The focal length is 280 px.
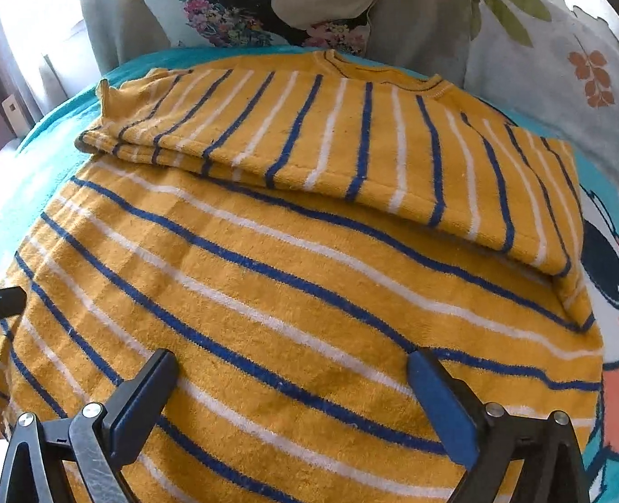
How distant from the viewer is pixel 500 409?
0.203 ft

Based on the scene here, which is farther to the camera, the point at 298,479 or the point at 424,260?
the point at 424,260

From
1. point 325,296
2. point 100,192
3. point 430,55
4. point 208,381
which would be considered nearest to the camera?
point 208,381

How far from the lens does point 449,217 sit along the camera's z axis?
0.126 meters

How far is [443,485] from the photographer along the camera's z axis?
0.241ft

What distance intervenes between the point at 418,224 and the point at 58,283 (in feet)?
0.701

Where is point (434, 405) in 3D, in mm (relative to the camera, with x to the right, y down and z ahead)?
(46, 54, 81)

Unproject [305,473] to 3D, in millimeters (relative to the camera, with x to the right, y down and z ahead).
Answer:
(0, 82, 78)

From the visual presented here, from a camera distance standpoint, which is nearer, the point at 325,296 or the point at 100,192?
the point at 325,296

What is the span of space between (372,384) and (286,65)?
29.6 cm

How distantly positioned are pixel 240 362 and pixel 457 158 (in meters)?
0.160

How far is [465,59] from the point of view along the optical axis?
0.262m

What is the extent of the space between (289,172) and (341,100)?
0.089 m

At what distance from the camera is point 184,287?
0.121 meters

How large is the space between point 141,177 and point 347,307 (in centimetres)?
15.8

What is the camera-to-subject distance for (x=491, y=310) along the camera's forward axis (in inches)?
4.69

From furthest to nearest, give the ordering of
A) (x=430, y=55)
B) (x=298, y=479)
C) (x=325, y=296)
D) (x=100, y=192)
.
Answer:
(x=430, y=55) → (x=100, y=192) → (x=325, y=296) → (x=298, y=479)

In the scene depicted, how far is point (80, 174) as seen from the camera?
17.0 centimetres

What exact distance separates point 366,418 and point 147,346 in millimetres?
100

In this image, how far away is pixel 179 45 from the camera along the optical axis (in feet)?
1.140

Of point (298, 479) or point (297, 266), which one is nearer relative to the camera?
point (298, 479)

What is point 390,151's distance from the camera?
147 mm

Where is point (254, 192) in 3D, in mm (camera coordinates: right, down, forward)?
(-31, -33, 153)
